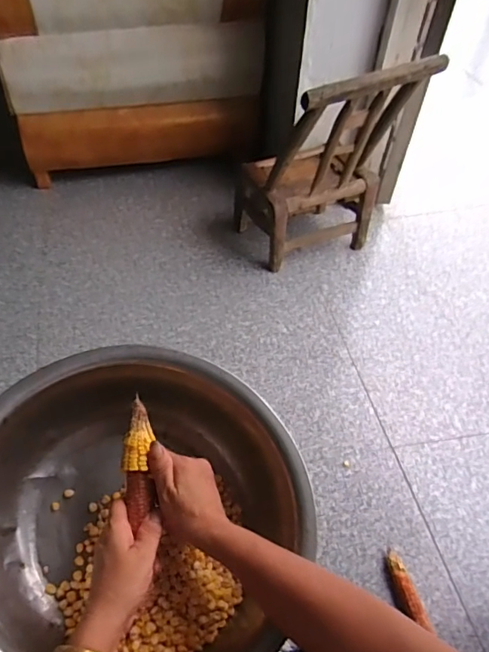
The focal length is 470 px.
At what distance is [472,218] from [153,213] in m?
0.953

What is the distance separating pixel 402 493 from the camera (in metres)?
0.931

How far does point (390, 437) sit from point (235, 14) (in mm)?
1277

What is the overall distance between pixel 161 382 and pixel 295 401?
23.49 inches

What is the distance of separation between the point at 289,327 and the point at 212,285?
0.821 ft

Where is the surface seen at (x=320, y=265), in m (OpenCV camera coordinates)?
(0.204, -0.151, 1.389)

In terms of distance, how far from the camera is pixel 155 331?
1.201 meters

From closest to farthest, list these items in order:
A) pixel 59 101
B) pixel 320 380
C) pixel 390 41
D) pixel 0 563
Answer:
pixel 0 563 → pixel 320 380 → pixel 390 41 → pixel 59 101

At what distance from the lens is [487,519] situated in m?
0.897

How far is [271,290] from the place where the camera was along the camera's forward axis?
4.317ft

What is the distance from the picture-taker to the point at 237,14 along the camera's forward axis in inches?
60.61

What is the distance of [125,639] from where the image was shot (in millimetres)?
397

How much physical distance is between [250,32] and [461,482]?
4.185ft

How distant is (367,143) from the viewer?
1246mm

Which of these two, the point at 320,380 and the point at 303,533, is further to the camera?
the point at 320,380

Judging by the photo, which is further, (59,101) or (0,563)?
(59,101)

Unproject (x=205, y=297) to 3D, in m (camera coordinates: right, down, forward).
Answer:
(-0.109, -0.063, 1.293)

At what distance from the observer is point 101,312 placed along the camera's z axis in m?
1.234

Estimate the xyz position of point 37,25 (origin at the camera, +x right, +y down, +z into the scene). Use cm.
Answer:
(-53.2, -73.7, 130.6)

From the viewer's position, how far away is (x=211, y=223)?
1.497m

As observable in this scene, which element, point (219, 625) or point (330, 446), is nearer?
point (219, 625)

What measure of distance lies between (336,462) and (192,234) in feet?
2.699

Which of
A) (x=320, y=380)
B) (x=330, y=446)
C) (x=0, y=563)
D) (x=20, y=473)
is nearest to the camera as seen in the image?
(x=0, y=563)
